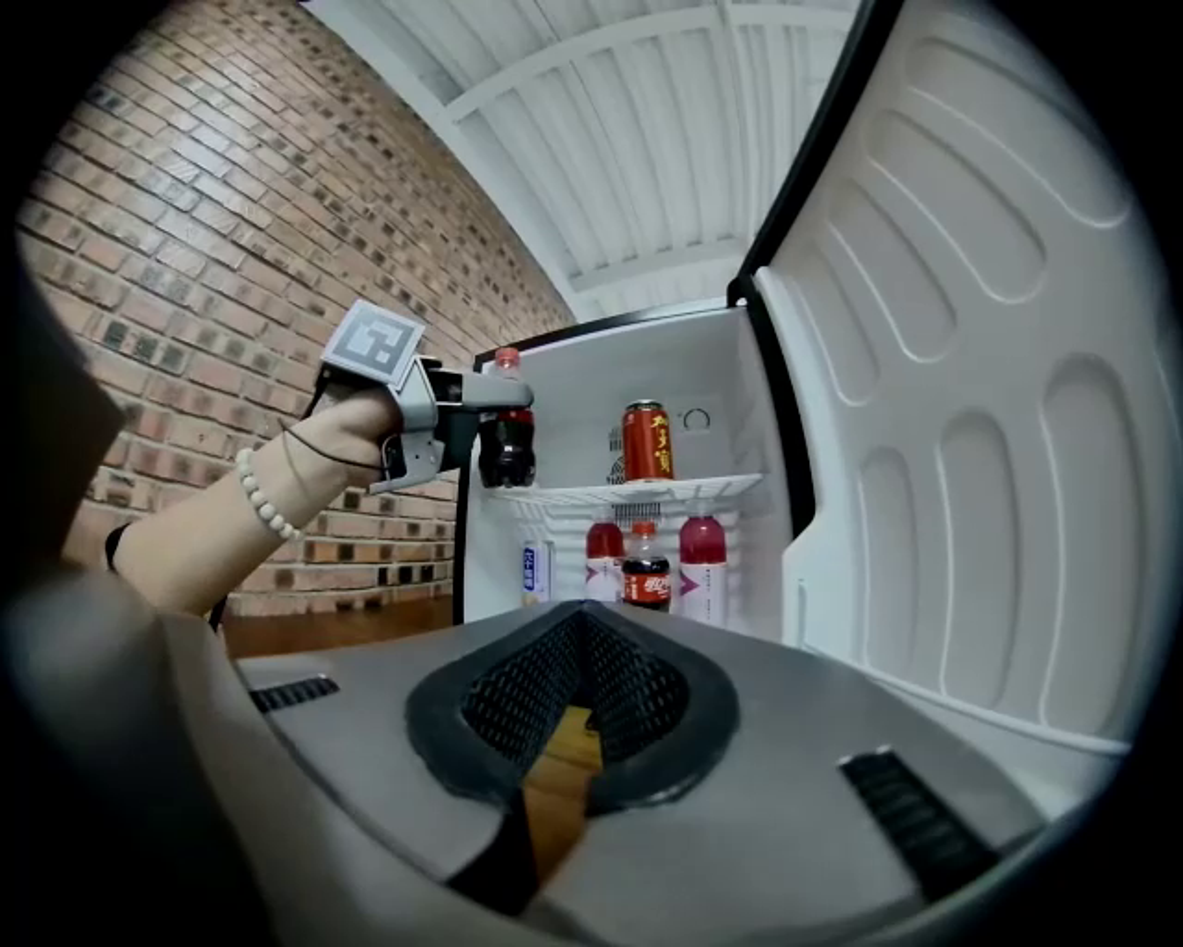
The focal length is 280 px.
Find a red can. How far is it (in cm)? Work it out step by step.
Location: (647, 422)
Edges: (643, 400), (649, 479)
Apparent size = √((649 - 643)² + (479 - 400)²) = 79 px
Physical size ≈ 10.7 cm
Depth = focal length × physical size / apparent size = 280 × 10.7 / 79 = 37.9 cm
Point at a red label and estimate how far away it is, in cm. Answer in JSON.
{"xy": [647, 590], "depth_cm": 30.6}
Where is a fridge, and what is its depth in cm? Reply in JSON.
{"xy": [853, 459], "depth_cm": 15.1}
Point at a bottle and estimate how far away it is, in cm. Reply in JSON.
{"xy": [699, 541], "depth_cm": 35.0}
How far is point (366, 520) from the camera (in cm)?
56.1
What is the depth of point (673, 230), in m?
1.47
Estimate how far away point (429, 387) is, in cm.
20.2
